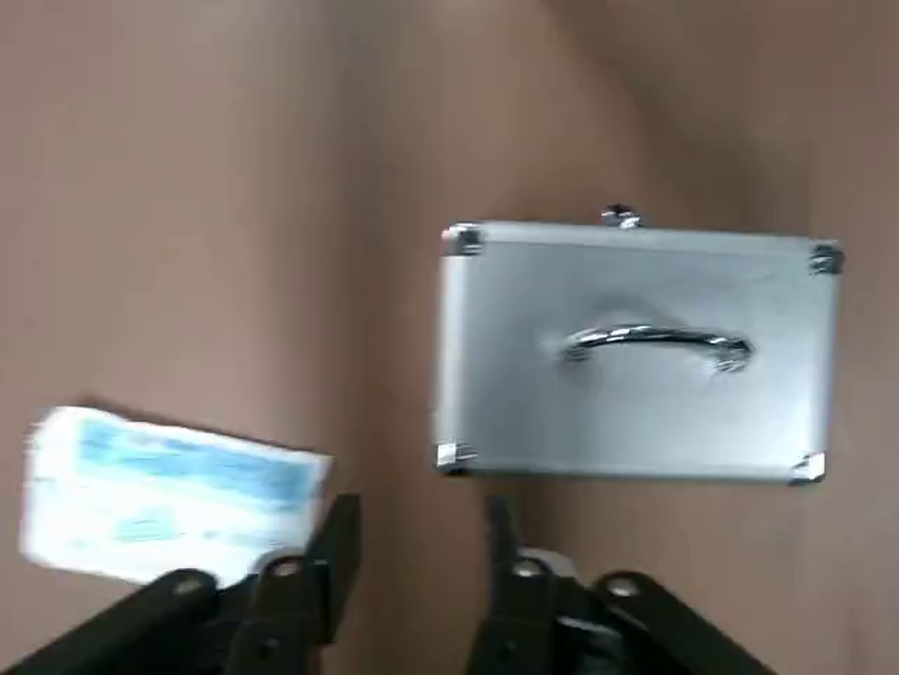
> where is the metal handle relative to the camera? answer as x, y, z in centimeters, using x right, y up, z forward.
17.5, -0.3, 33.9
